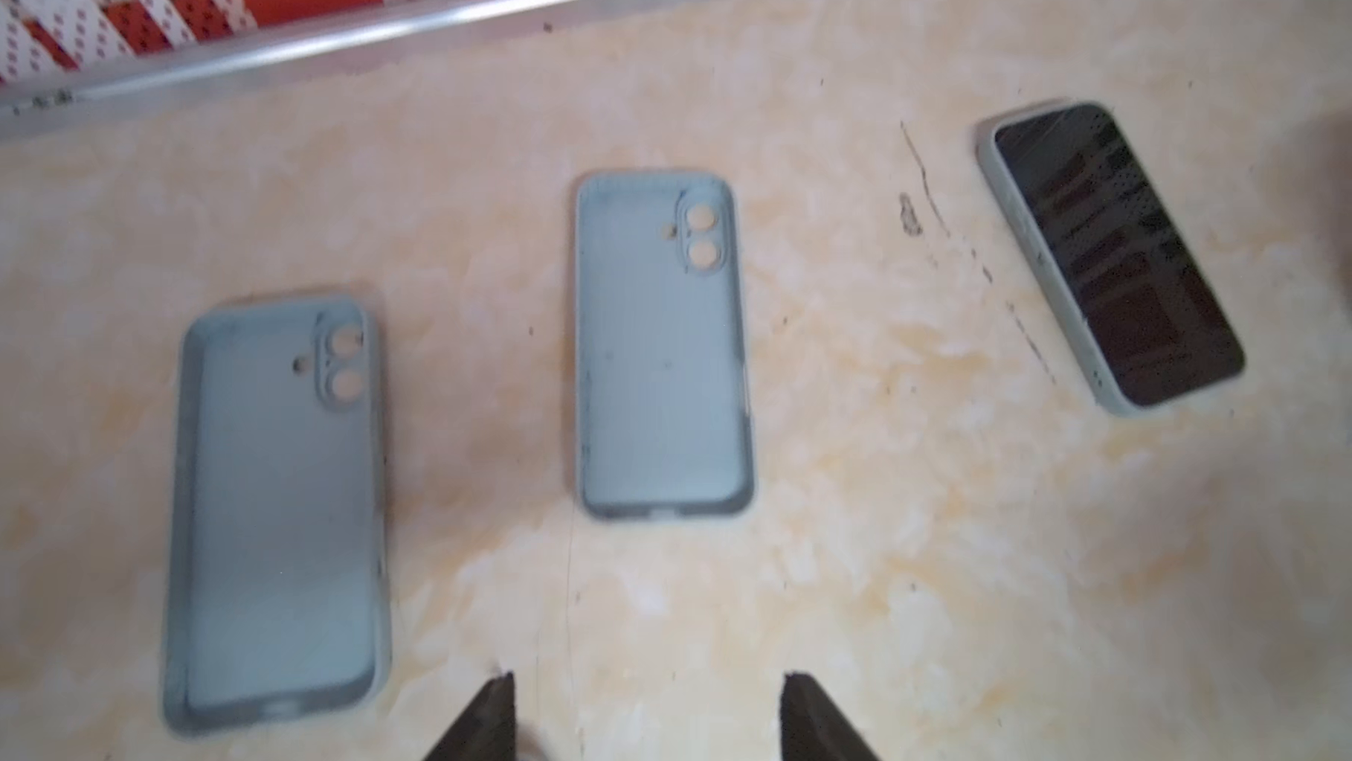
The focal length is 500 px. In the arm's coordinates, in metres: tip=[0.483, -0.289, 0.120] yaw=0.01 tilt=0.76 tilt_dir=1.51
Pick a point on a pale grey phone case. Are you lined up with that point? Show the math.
Pale grey phone case: pixel (278, 593)
Spot straight below the gripper: (625, 642)
Offset right in the picture ~ -0.131 m
Offset up in the picture ~ 0.018 m
Picture right, in the arm's axes = (cos(yaw), sin(yaw)) = (cos(0.01), sin(0.01)) = (1.000, 0.010)
Picture up, in the arm's axes = (-sin(yaw), cos(yaw)) = (-0.010, 1.000)
Move = offset right * picture right + offset up * picture up = -0.131 * (1.000, 0.010) + 0.018 * (-0.010, 1.000) = (-0.131, 0.017) m
Target = tip + move = (0.483, -0.289) + (-0.131, 0.017) = (0.352, -0.272) m
Length of the move = sqrt((-0.131)**2 + 0.017**2) = 0.132 m
Lined up (within 0.02 m)? 0.132 >= 0.02, so no
